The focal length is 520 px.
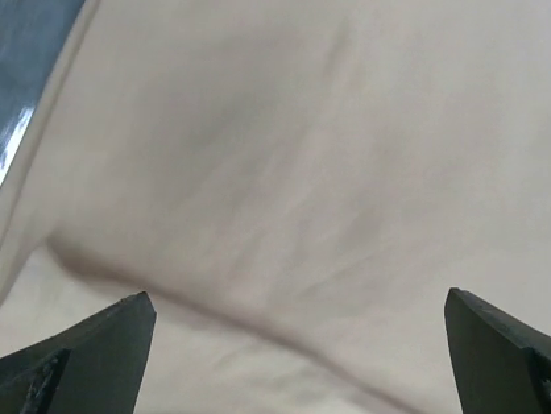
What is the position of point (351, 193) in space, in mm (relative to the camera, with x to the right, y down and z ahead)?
(40, -7, 272)

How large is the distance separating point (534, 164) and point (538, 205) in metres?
0.03

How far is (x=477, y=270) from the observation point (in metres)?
0.30

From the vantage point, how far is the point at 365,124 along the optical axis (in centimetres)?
27.0

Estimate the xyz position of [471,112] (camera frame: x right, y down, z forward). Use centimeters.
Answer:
(11.0, -5.3, 28.7)

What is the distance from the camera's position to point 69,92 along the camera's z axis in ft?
0.75

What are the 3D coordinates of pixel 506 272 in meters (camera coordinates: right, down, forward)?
(0.140, 0.039, 0.303)

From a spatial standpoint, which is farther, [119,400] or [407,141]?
[407,141]

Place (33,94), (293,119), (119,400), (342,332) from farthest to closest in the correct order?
(342,332) → (293,119) → (33,94) → (119,400)

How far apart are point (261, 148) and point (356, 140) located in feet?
0.17

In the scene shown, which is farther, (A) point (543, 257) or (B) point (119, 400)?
(A) point (543, 257)

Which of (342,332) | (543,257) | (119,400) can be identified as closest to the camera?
(119,400)

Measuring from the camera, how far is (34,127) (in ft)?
0.74

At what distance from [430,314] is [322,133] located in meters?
0.12

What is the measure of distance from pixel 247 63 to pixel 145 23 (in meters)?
0.05

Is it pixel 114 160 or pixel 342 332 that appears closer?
pixel 114 160

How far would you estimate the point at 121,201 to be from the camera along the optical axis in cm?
24.0

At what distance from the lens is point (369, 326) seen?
0.930ft

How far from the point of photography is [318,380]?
0.27 m

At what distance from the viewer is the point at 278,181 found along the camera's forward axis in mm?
260

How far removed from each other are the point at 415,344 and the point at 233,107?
0.17 metres

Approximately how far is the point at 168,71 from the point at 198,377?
148 millimetres

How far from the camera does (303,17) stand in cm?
25.4
